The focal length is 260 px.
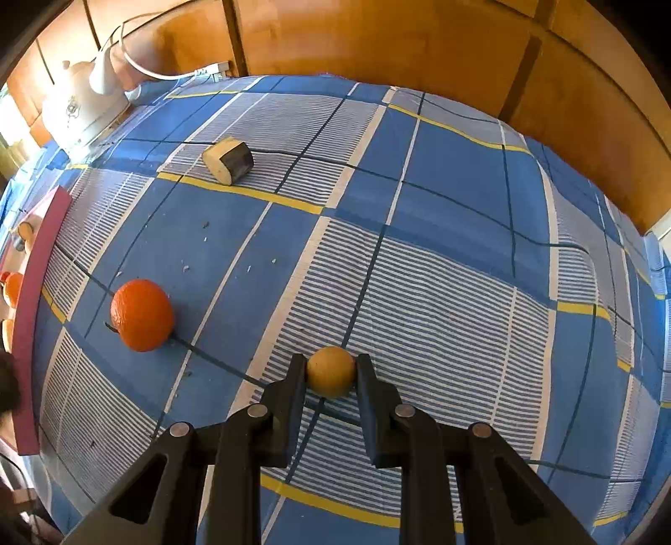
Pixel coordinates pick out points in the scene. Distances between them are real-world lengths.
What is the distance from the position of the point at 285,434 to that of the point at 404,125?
9.88 inches

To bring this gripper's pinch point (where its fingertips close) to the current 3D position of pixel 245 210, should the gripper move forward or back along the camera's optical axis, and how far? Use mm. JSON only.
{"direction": "forward", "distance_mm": 32}

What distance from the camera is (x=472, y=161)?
182mm

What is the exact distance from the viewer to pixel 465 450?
2.48 inches

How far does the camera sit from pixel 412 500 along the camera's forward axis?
0.044m

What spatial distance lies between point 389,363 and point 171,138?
0.972 feet

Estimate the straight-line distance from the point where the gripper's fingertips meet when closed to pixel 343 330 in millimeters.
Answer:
18

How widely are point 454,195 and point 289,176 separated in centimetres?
12.3

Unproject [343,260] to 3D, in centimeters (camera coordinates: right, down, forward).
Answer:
(0.8, -1.8, 14.6)

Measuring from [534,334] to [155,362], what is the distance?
23.7 centimetres

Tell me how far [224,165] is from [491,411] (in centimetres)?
22.7

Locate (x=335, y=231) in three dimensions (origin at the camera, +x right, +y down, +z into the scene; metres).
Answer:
(0.003, -0.037, 0.153)

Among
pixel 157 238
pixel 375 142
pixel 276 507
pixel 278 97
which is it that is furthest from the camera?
pixel 278 97

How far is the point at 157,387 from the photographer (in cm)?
11.7

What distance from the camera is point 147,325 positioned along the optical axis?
10.6 cm

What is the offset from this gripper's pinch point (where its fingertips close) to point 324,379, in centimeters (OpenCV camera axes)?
(-0.4, 0.1, -2.2)

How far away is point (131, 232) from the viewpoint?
0.158 meters

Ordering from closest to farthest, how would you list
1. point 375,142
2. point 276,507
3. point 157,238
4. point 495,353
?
point 276,507 → point 495,353 → point 157,238 → point 375,142

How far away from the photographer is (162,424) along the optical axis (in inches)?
4.28

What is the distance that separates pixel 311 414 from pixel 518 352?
12.7 cm

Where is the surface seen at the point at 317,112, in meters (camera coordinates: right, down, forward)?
(-0.013, -0.174, 0.205)

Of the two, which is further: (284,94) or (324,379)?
(284,94)

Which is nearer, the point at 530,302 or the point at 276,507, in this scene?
the point at 276,507

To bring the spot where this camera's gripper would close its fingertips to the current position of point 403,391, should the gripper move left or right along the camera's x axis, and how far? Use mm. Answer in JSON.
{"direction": "right", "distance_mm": 35}

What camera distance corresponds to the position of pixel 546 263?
5.63 inches

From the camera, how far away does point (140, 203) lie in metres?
0.169
